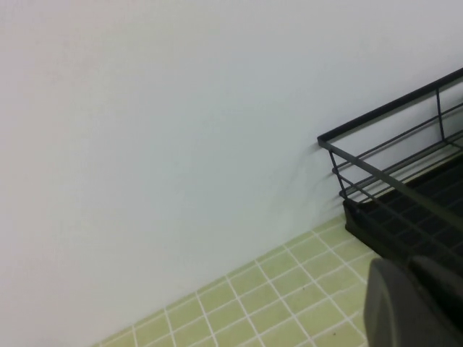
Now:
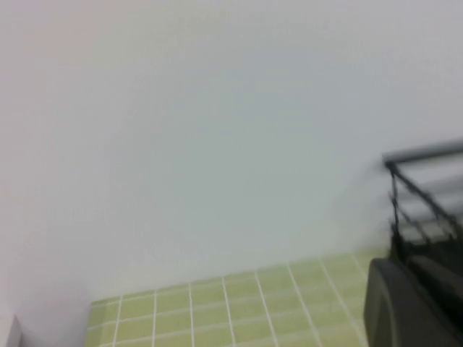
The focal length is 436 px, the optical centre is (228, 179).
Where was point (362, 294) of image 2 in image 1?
[330, 266]
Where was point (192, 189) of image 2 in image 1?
[138, 216]
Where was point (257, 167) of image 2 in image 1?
[195, 176]
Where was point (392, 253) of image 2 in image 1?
[347, 216]
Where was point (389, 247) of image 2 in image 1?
[343, 212]
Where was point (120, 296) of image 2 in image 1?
[99, 343]
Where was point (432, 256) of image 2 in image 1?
[384, 210]
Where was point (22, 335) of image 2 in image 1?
out of view
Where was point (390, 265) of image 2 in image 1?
on the gripper
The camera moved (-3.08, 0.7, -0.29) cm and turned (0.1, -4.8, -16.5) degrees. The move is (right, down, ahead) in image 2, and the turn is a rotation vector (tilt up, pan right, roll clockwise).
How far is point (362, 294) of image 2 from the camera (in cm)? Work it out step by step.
In image 1: (330, 266)
Lens distortion: small
Without the rotation = (330, 266) rotated by (-0.1, 4.8, 16.5) degrees = (339, 300)
Parallax in x = 339 - 362 = -23 px
Pixels from centre = 339 - 228 = 111 px
Depth = (focal length × move right - pixels from centre × move ahead) / parallax = (436 × (-3.08) - 111 × (-0.29)) / (-23) = (-1342.88 - (-32.19)) / (-23) = -1310.69 / (-23) = 57.0 cm
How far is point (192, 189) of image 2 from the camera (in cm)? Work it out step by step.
In image 1: (138, 216)
Lens distortion: small
Without the rotation = (138, 216) rotated by (-0.1, 4.8, 16.5) degrees = (168, 195)
Parallax in x = 168 - 192 = -24 px
Pixels from centre = 168 - 228 = -60 px
Depth = (focal length × move right - pixels from centre × move ahead) / parallax = (436 × (-3.08) - (-60) × (-0.29)) / (-24) = (-1342.88 - 17.4) / (-24) = -1360.28 / (-24) = 56.7 cm
